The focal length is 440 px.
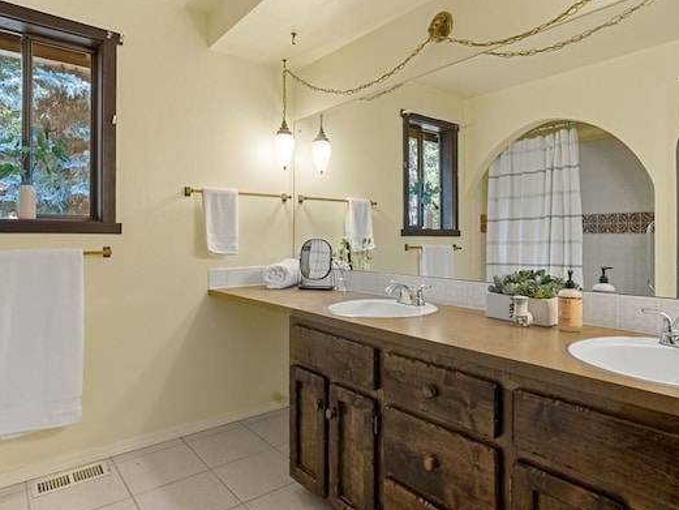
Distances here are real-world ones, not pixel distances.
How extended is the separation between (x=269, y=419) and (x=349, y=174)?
1.59 meters

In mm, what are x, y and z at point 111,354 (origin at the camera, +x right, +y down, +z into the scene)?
(-1174, 509, 2313)

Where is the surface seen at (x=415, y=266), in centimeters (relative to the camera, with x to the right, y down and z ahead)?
(38, 6, 220)

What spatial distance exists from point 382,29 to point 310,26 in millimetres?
378

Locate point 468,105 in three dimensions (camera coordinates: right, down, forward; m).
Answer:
(0.57, -0.66, 1.90)

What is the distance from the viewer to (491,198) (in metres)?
1.83

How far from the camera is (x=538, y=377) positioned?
102 cm

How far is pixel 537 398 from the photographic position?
104 centimetres

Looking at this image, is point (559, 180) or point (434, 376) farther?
point (559, 180)

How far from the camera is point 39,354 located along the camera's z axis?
81.4 inches

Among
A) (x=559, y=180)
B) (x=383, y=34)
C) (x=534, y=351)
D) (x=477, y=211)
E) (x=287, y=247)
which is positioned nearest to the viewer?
(x=534, y=351)

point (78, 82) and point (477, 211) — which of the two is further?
point (78, 82)

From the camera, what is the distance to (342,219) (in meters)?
2.58

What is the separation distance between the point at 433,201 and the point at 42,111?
77.3 inches

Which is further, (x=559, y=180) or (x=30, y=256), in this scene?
(x=30, y=256)

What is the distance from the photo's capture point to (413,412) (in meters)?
1.35

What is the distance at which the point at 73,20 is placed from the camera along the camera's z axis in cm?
213

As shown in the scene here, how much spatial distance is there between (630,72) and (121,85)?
2.26 m

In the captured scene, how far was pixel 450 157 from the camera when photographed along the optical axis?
6.60 ft

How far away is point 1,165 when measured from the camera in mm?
2015

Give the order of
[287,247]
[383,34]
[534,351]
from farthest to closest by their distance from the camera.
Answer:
1. [287,247]
2. [383,34]
3. [534,351]

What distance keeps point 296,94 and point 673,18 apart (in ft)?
6.95

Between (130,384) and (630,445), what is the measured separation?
228cm
